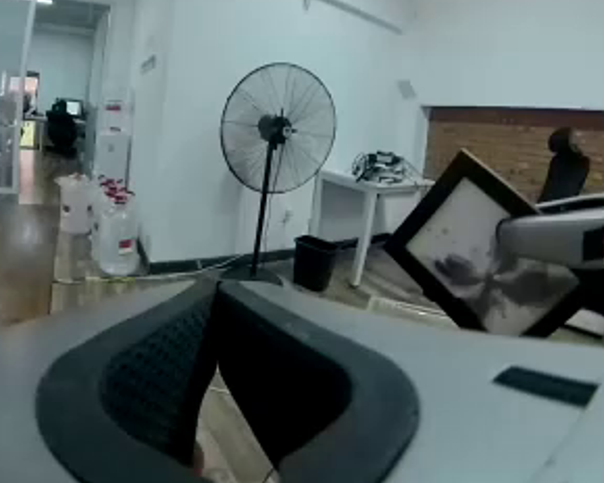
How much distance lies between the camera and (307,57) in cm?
207.1

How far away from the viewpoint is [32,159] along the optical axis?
9.716ft

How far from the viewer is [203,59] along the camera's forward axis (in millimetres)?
1611

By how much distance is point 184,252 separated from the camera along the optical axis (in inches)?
80.79

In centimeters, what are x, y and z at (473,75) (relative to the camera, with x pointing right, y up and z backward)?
(166.5, 136.5, -257.3)

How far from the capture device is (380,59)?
8.456ft

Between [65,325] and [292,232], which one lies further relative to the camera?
[292,232]

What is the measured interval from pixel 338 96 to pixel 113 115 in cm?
197.0

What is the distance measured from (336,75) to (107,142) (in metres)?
2.058

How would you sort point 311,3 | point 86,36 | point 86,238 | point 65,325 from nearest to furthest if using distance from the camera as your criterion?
point 65,325
point 311,3
point 86,238
point 86,36

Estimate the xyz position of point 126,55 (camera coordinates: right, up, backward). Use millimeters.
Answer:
(-1868, 1960, -2579)

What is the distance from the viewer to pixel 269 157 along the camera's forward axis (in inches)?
71.58

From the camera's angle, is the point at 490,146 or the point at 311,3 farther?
the point at 490,146

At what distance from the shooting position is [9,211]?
0.664 metres

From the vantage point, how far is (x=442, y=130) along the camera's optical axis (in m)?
3.019

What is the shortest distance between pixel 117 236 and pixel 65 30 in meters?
3.125

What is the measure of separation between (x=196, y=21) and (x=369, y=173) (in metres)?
1.520

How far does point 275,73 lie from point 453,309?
1.682 metres

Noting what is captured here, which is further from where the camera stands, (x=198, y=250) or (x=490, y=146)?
(x=490, y=146)

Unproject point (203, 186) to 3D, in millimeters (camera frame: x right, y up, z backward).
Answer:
(-632, 340, -1947)

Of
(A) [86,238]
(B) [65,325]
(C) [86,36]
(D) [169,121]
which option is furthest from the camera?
(C) [86,36]

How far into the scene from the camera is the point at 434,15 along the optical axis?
8.712ft

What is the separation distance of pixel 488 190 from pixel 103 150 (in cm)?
282.0
